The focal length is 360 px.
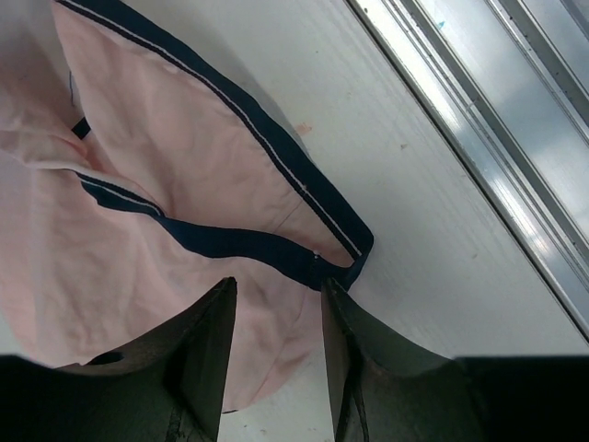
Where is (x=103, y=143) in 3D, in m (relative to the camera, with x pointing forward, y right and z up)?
(0.174, -0.097, 0.040)

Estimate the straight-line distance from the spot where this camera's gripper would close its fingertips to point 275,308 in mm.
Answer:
35

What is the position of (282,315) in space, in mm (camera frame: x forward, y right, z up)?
(178, -9, -45)

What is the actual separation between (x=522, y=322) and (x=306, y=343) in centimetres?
10.1

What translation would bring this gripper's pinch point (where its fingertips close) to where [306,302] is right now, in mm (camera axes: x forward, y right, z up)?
(30, 11, -14)

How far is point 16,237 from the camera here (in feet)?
0.667

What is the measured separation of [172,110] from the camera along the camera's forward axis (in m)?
0.177

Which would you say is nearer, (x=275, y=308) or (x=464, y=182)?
(x=464, y=182)

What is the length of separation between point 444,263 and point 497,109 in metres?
0.069

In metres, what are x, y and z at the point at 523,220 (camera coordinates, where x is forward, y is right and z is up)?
(0.152, 0.095, 0.001)

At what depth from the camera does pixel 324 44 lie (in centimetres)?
15.9

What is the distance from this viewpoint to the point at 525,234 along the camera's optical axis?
152 mm

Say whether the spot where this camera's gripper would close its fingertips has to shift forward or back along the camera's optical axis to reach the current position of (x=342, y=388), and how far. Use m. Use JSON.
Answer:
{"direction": "back", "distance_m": 0.063}

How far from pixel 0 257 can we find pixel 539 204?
28.1 centimetres

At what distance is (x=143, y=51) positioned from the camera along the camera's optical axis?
167 mm

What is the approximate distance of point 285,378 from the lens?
0.186 m

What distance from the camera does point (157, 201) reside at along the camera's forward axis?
18.1cm

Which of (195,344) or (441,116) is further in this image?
(441,116)

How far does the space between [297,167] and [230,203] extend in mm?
40

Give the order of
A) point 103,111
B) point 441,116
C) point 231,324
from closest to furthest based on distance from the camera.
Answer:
1. point 231,324
2. point 441,116
3. point 103,111

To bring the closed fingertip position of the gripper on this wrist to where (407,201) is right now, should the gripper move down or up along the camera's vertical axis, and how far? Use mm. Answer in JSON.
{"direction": "up", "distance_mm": 35}

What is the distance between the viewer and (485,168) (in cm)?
15.2

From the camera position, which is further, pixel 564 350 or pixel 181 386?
pixel 564 350

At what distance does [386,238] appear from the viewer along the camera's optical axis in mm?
167

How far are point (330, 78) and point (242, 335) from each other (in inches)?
5.14

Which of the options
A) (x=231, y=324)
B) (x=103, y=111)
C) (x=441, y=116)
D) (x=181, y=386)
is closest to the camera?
(x=181, y=386)

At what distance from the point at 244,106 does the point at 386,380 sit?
0.144m
